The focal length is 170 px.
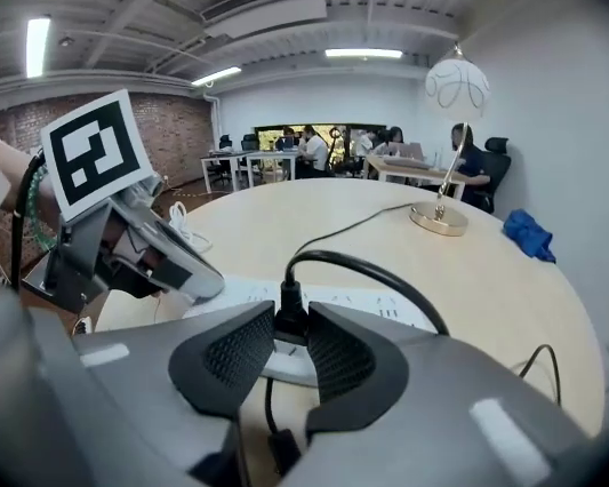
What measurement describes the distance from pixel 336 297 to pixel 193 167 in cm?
492.7

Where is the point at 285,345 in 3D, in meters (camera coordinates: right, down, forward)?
(-0.014, 0.082, 0.129)

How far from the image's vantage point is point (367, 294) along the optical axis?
17.2cm

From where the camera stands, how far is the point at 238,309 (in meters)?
0.098

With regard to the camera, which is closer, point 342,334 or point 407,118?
point 342,334

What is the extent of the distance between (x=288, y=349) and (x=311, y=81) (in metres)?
4.472

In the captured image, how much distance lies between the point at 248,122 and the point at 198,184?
1987mm

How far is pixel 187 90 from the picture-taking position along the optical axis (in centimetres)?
263.7

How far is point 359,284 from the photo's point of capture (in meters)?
0.223

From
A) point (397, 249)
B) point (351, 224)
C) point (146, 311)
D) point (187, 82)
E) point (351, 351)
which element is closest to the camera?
point (351, 351)

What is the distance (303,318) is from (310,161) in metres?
2.447

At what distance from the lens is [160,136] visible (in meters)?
2.613

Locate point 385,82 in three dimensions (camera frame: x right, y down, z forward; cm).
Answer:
(176.8, -326.7, 252.6)

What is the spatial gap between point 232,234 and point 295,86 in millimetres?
4319

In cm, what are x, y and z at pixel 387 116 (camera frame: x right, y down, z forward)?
(182.0, -263.2, 289.0)

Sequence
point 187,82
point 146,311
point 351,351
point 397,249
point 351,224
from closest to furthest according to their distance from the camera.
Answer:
point 351,351 < point 146,311 < point 397,249 < point 351,224 < point 187,82

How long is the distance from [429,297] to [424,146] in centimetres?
381.0

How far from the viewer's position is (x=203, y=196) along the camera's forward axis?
9.509 feet

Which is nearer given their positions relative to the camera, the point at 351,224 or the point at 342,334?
the point at 342,334

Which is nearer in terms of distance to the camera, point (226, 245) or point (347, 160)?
point (226, 245)

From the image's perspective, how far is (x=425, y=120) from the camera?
8.148ft

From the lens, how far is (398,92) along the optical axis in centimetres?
256.6

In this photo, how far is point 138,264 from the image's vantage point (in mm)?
102
